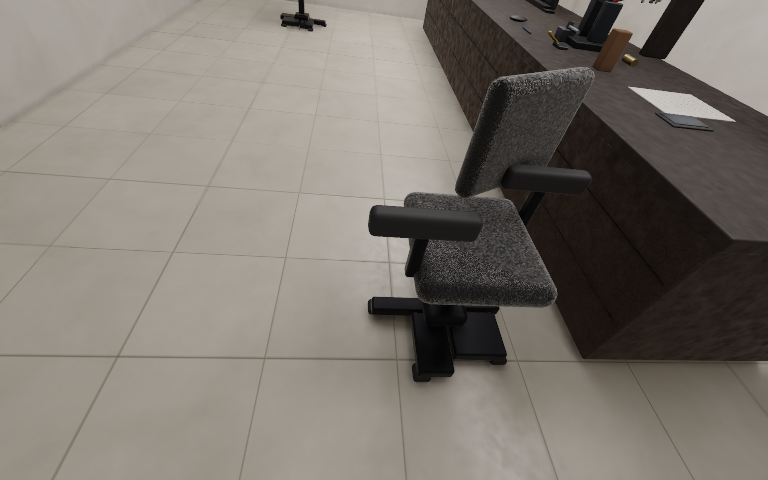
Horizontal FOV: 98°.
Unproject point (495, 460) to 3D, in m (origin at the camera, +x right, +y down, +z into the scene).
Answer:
(0.369, 0.730, 1.103)

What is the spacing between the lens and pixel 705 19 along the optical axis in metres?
3.370

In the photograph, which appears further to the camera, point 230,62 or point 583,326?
point 230,62

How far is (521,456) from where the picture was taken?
44.16 inches

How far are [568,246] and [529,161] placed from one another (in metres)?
0.553

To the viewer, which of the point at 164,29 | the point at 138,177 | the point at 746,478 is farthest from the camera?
the point at 164,29

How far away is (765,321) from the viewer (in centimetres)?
120.1

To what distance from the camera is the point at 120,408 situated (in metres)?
1.066

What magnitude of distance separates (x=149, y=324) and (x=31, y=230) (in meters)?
0.819

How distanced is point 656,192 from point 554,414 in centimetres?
85.3

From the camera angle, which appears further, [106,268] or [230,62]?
[230,62]

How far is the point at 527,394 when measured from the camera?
127.4 cm

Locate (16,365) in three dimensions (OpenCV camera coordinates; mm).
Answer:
(-1228, 419, 1114)

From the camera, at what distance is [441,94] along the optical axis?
129.01 inches

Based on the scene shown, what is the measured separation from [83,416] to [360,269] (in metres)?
1.075

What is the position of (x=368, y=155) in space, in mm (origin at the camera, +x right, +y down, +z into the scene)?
(-108, -588, 2318)

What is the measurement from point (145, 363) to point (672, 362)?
212.4cm

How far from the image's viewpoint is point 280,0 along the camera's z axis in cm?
506.6

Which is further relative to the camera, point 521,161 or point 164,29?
point 164,29

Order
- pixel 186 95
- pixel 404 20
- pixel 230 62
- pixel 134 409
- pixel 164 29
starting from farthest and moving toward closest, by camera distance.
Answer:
1. pixel 404 20
2. pixel 164 29
3. pixel 230 62
4. pixel 186 95
5. pixel 134 409

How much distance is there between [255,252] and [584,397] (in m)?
1.524

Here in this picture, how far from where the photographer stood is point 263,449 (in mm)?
1040

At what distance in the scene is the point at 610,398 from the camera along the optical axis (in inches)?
51.44
